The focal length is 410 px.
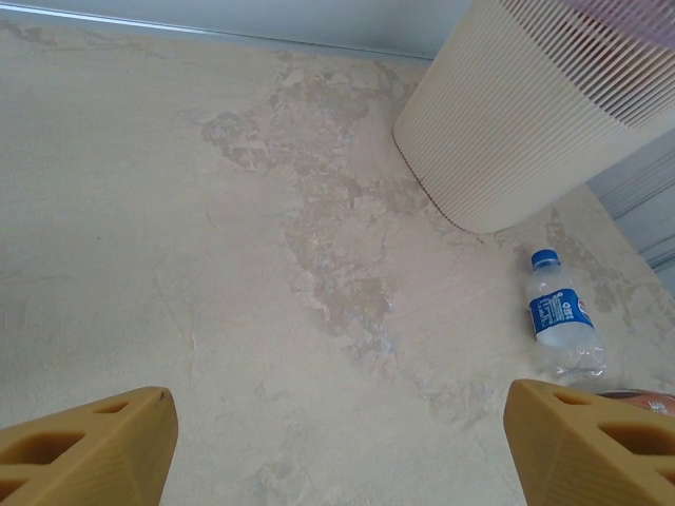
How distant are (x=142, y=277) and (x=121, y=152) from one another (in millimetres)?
124

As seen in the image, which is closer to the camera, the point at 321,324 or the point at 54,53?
the point at 321,324

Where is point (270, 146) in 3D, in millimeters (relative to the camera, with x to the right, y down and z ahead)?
(-67, -112, 440)

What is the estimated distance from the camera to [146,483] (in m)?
0.081

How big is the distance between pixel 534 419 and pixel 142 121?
405 millimetres

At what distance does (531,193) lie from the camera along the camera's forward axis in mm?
446

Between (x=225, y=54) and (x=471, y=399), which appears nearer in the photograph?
(x=471, y=399)

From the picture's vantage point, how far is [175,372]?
28.6 cm

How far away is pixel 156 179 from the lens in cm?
35.8

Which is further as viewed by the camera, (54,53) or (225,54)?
(225,54)

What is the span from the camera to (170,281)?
0.317 m

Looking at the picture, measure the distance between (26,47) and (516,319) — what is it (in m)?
0.563

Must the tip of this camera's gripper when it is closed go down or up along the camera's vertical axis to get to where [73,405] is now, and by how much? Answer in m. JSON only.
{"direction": "down", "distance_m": 0.061}

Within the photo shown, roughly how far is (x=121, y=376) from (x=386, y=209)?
31.0 cm

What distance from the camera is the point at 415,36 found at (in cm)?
70.4

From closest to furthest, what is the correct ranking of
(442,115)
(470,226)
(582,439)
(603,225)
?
(582,439) → (442,115) → (470,226) → (603,225)

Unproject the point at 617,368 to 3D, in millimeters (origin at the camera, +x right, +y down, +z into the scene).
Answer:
(352, 146, 503)

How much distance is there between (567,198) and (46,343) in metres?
0.720

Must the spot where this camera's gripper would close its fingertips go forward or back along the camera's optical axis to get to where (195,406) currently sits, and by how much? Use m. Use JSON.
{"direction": "forward", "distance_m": 0.186}

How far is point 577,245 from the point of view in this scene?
61.2cm

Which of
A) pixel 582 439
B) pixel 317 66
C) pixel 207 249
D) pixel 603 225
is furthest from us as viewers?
pixel 603 225

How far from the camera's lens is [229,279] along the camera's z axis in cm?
34.0

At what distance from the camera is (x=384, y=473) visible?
12.29 inches

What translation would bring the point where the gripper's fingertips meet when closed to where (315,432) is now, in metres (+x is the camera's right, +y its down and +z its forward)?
(-0.014, 0.102, 0.212)

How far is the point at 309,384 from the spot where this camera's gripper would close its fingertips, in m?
0.241

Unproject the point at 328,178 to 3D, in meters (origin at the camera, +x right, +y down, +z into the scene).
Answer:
(-0.005, -0.079, 0.452)

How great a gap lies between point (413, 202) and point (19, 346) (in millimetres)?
397
